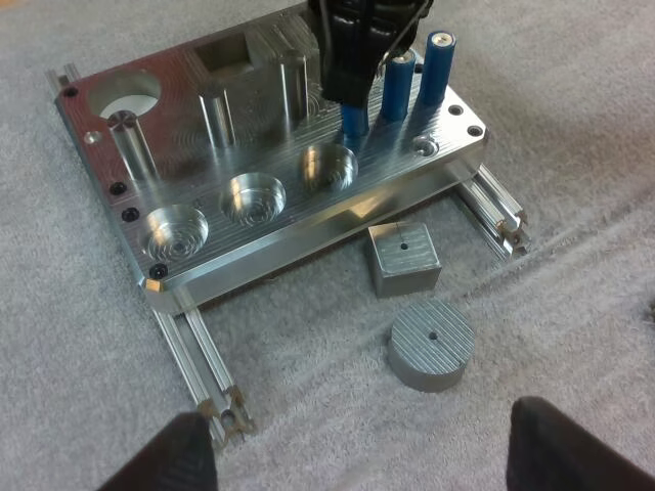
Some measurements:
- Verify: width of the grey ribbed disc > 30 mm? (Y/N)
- Y
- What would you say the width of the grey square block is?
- 42 mm
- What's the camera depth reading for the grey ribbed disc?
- 365 mm
